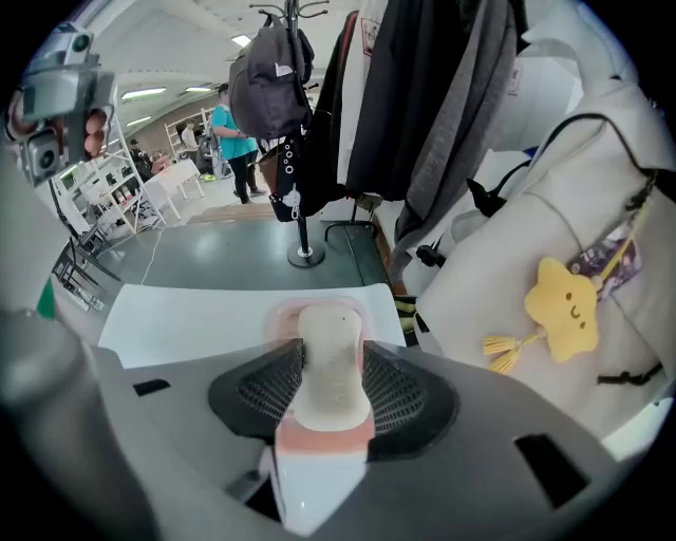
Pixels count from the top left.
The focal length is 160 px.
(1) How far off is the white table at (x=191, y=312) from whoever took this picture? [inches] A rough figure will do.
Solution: Around 6 in.
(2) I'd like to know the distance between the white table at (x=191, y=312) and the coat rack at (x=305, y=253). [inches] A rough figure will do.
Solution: Around 45 in.
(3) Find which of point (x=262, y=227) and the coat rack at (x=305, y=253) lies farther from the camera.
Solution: Point (x=262, y=227).
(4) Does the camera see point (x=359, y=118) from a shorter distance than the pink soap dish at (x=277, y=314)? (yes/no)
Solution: No.
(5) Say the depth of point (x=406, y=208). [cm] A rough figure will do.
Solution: Around 31 cm.
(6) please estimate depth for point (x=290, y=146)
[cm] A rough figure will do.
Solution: Around 58 cm.
